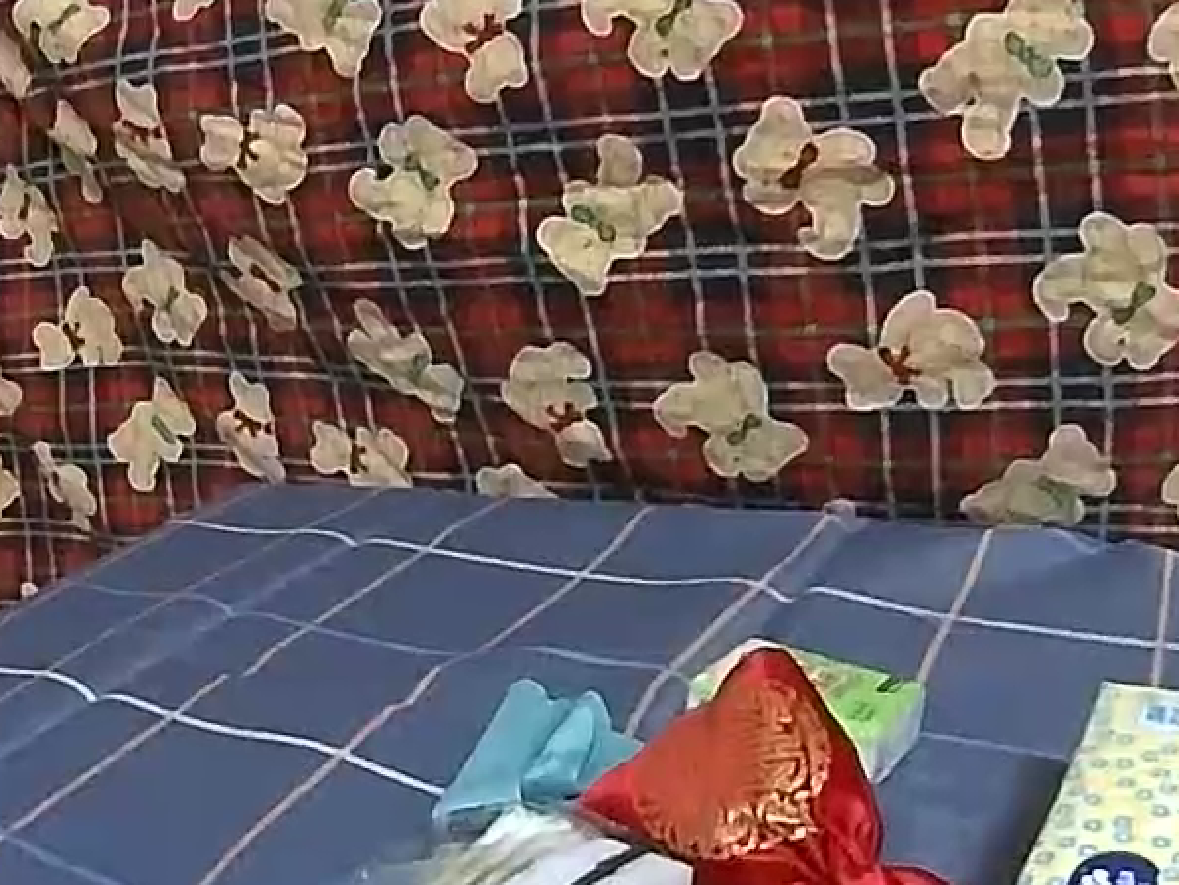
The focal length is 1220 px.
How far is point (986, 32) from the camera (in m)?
0.435
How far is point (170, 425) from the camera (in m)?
0.801
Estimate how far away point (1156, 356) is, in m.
0.472
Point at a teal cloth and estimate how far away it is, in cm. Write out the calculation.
Location: (546, 745)
Edge pixels: (435, 819), (601, 697)
Size in pixels = sqrt((601 - 435)**2 + (819 - 697)**2) = 206 px
Real size ~ 6.9 cm
Distance = focal length * real size / size in pixels = 1220 * 6.9 / 206 = 40.9 cm
